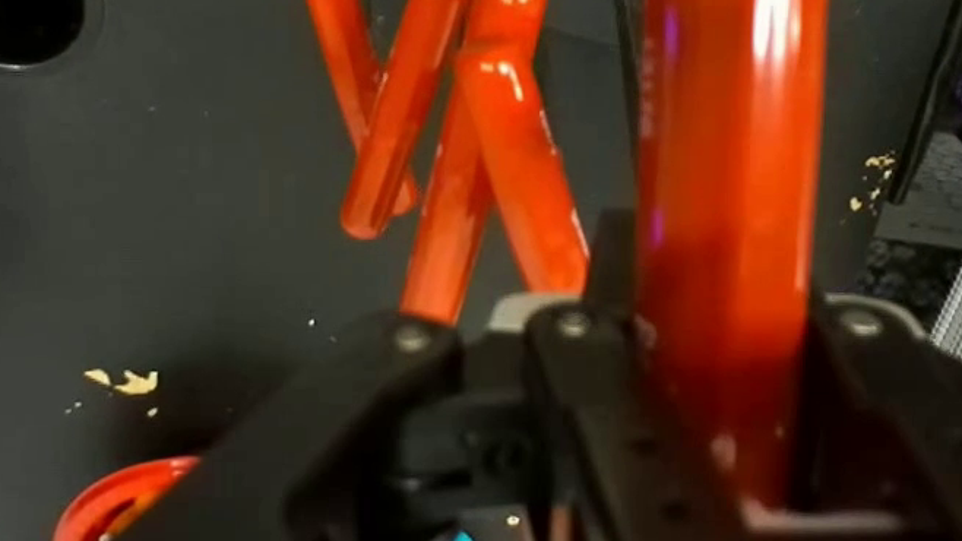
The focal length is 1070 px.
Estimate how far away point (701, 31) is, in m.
0.122
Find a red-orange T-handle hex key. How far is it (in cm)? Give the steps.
Position in the image: (733, 72)
Opposite edges: (640, 176), (815, 187)
Size in pixels = √((815 - 640)² + (187 - 176)²) = 175 px
Real size ≈ 2.0 cm
Depth = focal length · real size / size in pixels = 1070 · 2.0 / 175 = 12.2 cm
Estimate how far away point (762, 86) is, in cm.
12.1
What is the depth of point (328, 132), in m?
0.524
